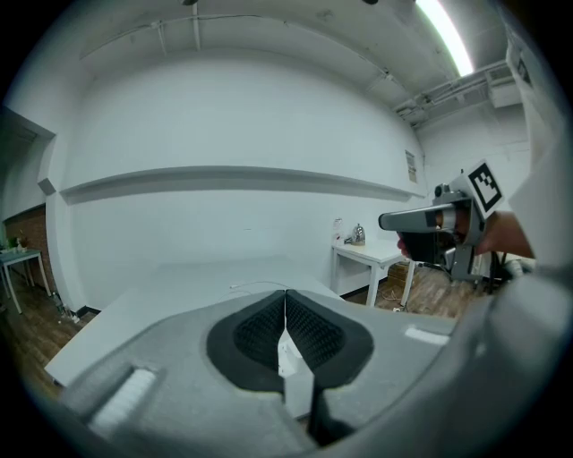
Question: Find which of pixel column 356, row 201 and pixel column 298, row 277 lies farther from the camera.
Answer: pixel column 356, row 201

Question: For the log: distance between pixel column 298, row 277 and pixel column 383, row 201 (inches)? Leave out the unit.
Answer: 67.5

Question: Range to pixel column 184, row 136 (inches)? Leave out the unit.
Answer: 31.1

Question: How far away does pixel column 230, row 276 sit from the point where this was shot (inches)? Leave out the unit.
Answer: 28.7

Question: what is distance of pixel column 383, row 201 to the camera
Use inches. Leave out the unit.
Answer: 64.8

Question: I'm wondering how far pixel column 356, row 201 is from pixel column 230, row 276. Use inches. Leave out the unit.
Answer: 59.2

